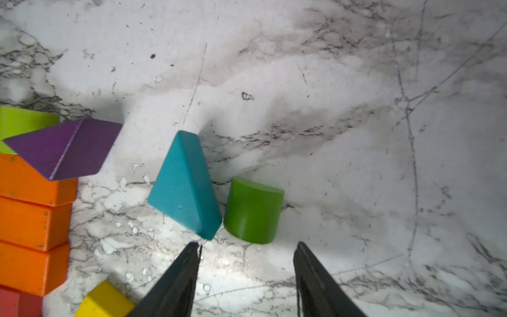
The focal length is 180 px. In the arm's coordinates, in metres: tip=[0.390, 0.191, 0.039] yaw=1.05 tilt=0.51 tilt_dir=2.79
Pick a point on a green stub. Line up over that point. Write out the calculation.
Green stub: pixel (256, 200)
Where the gripper would land: (250, 247)
Gap right in the image ~ 0.004 m
Gap up in the image ~ 0.025 m
Image right, in the arm's axes = (cos(yaw), sin(yaw)) = (cos(1.05), sin(1.05)) = (0.498, 0.867)
Image up, in the arm's axes = (-sin(yaw), cos(yaw)) = (-0.867, 0.498)
Move = gap right * image right + gap up * image up = 0.004 * (0.498, 0.867) + 0.025 * (-0.867, 0.498) = (-0.020, 0.016) m
New position = tip + move = (0.390, 0.191) + (-0.020, 0.016) = (0.370, 0.207) m
Length of the move = sqrt((-0.020)**2 + 0.016**2) = 0.026 m
Lined up before moving (within 0.02 m)? 0.026 >= 0.02, so no
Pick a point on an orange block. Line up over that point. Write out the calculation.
Orange block: pixel (41, 276)
Where the gripper would land: (250, 247)
Gap right in the image ~ -0.144 m
Gap up in the image ~ -0.028 m
Image right, in the arm's axes = (cos(yaw), sin(yaw)) = (cos(1.05), sin(1.05)) = (0.498, 0.867)
Image up, in the arm's axes = (-sin(yaw), cos(yaw)) = (-0.867, 0.498)
Move = gap right * image right + gap up * image up = -0.144 * (0.498, 0.867) + (-0.028) * (-0.867, 0.498) = (-0.047, -0.139) m
New position = tip + move = (0.390, 0.191) + (-0.047, -0.139) = (0.343, 0.052) m
Length of the move = sqrt((-0.047)**2 + (-0.139)**2) = 0.147 m
Lined up before moving (within 0.02 m)? 0.147 >= 0.02, so no
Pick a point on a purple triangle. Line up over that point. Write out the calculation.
Purple triangle: pixel (66, 150)
Where the gripper would land: (250, 247)
Gap right in the image ~ -0.106 m
Gap up in the image ~ 0.052 m
Image right, in the arm's axes = (cos(yaw), sin(yaw)) = (cos(1.05), sin(1.05)) = (0.498, 0.867)
Image up, in the arm's axes = (-sin(yaw), cos(yaw)) = (-0.867, 0.498)
Move = gap right * image right + gap up * image up = -0.106 * (0.498, 0.867) + 0.052 * (-0.867, 0.498) = (-0.098, -0.066) m
New position = tip + move = (0.390, 0.191) + (-0.098, -0.066) = (0.292, 0.125) m
Length of the move = sqrt((-0.098)**2 + (-0.066)**2) = 0.118 m
Lined up before moving (within 0.02 m)? 0.118 >= 0.02, so no
